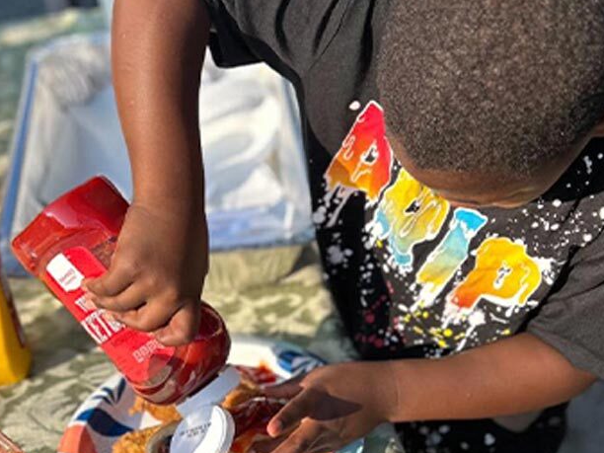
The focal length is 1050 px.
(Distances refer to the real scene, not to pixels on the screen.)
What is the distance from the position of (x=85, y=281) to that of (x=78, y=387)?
0.27 metres

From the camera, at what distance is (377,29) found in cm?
108

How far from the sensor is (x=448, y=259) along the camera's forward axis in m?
1.15

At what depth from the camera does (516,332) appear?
3.79ft

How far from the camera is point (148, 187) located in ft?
3.56

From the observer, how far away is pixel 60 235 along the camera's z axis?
1.03 metres

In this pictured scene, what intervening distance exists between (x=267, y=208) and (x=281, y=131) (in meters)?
0.18

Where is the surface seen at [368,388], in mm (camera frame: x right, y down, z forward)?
(69, 169, 1087)

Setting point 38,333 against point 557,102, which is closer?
point 557,102

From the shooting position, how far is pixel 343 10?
1.09 metres

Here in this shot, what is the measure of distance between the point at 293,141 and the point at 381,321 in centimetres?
35

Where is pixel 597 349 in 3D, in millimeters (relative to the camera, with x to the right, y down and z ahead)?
(303, 127, 1062)

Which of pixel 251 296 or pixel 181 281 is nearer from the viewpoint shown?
pixel 181 281

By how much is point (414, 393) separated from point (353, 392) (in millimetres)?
69

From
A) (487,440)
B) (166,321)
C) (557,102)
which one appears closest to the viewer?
(557,102)

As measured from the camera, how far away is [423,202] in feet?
3.74

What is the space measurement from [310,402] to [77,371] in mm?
357

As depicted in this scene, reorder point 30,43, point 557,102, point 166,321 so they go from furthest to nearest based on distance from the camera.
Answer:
1. point 30,43
2. point 166,321
3. point 557,102

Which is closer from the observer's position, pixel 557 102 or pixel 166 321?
pixel 557 102

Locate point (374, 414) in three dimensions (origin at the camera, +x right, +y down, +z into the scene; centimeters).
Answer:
(8, 20, 109)

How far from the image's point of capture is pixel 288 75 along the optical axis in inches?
47.2

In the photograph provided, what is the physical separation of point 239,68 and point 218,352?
0.67 metres

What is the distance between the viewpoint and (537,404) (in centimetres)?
113
